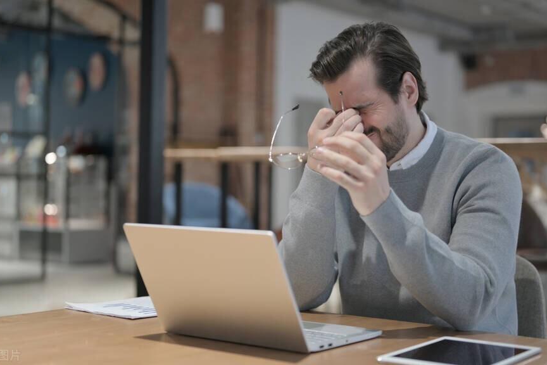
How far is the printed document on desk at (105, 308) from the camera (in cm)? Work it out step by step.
Edges: (66, 308), (152, 301)
Real size ≈ 15.6 cm
Apparent size = √((152 − 66)² + (308 − 301)²) = 86 px
Focal length ≈ 790 px
Depth = focal length × real size ÷ apparent size = 790 × 15.6 ÷ 86 = 143.3 cm
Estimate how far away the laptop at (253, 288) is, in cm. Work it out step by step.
Edges: (149, 296), (380, 332)
Real size ≈ 32.7 cm
Apparent size = √((380 − 149)² + (332 − 296)²) = 234 px
Depth = focal length × real size ÷ apparent size = 790 × 32.7 ÷ 234 = 110.4 cm
